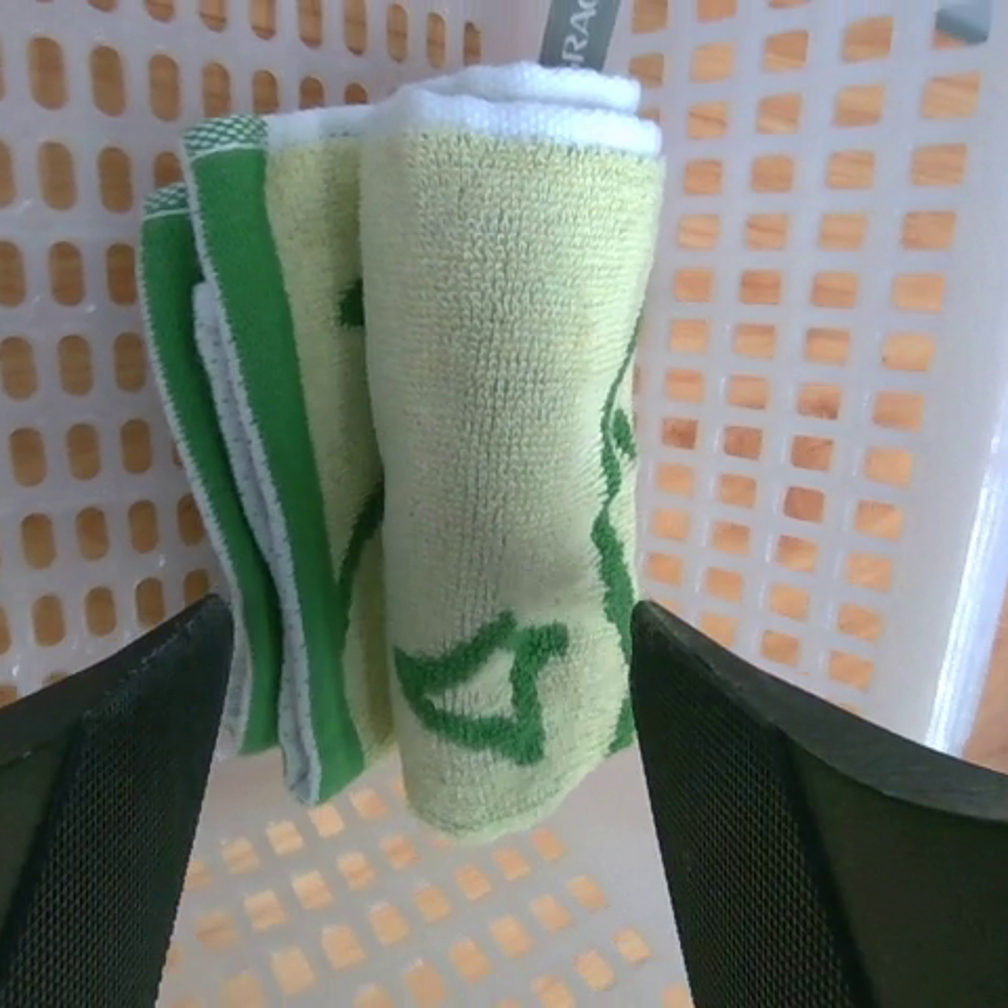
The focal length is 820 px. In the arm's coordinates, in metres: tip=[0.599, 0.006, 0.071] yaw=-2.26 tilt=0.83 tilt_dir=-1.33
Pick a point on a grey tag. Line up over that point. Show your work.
Grey tag: at (572, 40)
Where the gripper would land: (427, 622)
Error right in the picture ≈ 0.035 m
Error up in the picture ≈ 0.104 m
Picture right, in the arm's axes = (cos(yaw), sin(yaw)) = (cos(-2.26), sin(-2.26)) = (-0.636, -0.772)
Picture up, in the arm's axes = (-sin(yaw), cos(yaw)) = (0.772, -0.636)
Move = error right · picture right + error up · picture up = 0.035 · (-0.636, -0.772) + 0.104 · (0.772, -0.636) = (0.058, -0.093) m
Target = tip + move = (0.599, 0.006) + (0.058, -0.093) = (0.657, -0.087) m
Length of the move = √(0.058² + (-0.093)²) = 0.110 m
Lined up already (within 0.02 m)? 0.110 ≥ 0.02, so no
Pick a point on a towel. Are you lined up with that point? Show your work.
Towel: at (511, 183)
Where the gripper would land: (427, 622)
Error right in the picture ≈ 0.005 m
Error up in the picture ≈ 0.074 m
Picture right, in the arm's axes = (cos(yaw), sin(yaw)) = (cos(-2.26), sin(-2.26)) = (-0.636, -0.772)
Picture up, in the arm's axes = (-sin(yaw), cos(yaw)) = (0.772, -0.636)
Move = error right · picture right + error up · picture up = 0.005 · (-0.636, -0.772) + 0.074 · (0.772, -0.636) = (0.054, -0.051) m
Target = tip + move = (0.599, 0.006) + (0.054, -0.051) = (0.653, -0.045) m
Length of the move = √(0.054² + (-0.051)²) = 0.074 m
Lined up (within 0.02 m)? 0.074 ≥ 0.02, so no
